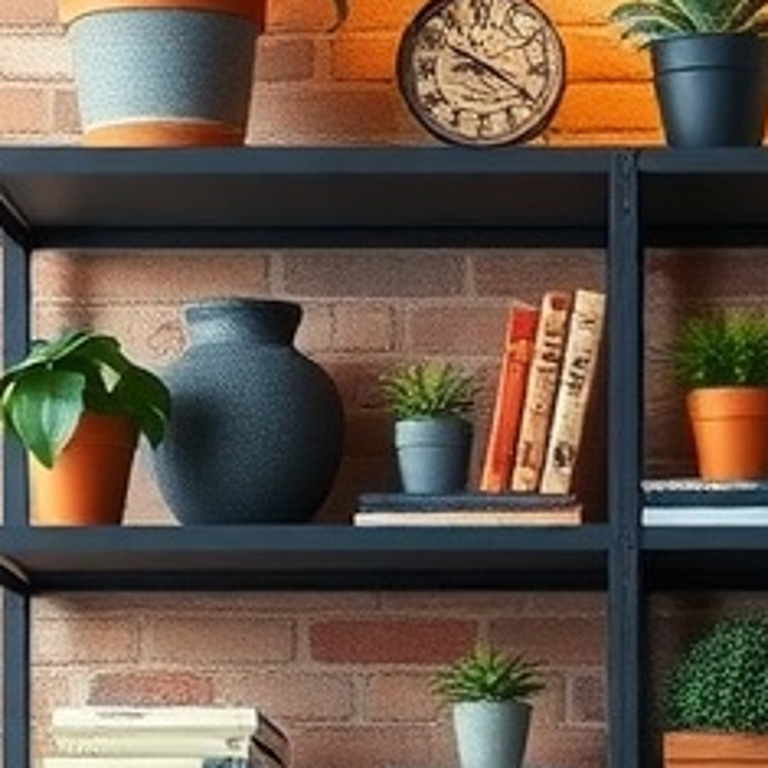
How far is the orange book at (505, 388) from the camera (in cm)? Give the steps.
Edges: (524, 303), (493, 494)
True size ≈ 23.4 cm
Apparent size = √((524 - 493)² + (494 - 303)²) = 193 px
Focal length ≈ 3580 px
Depth = focal length · true size / apparent size = 3580 · 23.4 / 193 = 434.1 cm
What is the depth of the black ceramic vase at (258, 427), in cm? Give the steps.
Edges: (247, 298), (247, 526)
True size ≈ 27.8 cm
Apparent size = 526 - 298 = 228 px
Depth = focal length · true size / apparent size = 3580 · 27.8 / 228 = 436.5 cm
